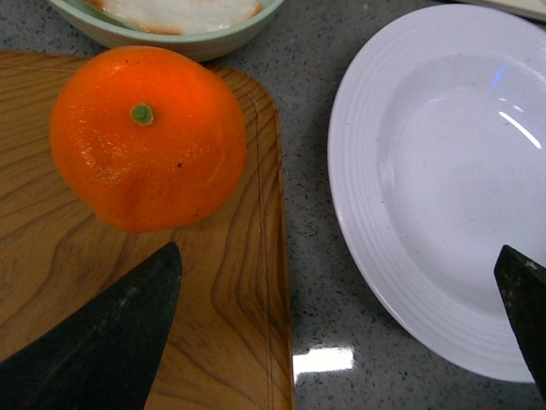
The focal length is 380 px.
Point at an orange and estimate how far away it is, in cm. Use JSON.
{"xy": [160, 174], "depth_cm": 13.2}
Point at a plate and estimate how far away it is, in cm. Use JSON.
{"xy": [464, 132], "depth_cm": 25.0}
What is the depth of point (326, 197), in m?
0.22
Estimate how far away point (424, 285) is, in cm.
18.9
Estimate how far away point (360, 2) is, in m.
0.26
